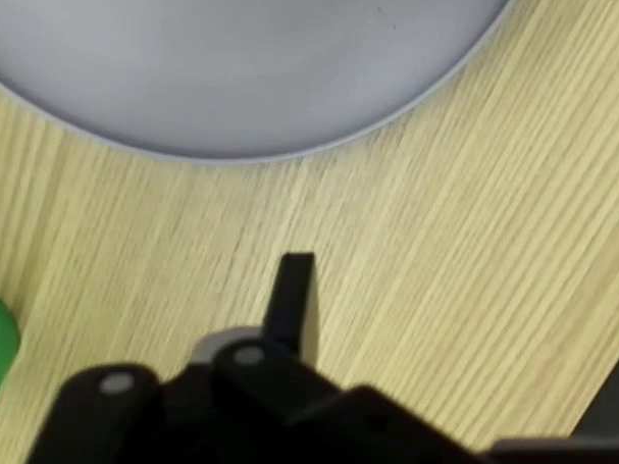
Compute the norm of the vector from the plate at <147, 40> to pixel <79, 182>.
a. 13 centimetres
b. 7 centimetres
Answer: b
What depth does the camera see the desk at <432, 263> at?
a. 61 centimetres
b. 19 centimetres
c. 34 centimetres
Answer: c
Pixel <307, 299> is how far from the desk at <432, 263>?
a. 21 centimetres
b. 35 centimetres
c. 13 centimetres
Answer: a
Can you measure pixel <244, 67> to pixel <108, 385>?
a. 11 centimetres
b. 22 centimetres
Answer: b
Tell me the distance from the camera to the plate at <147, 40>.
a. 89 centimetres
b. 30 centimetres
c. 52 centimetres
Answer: b
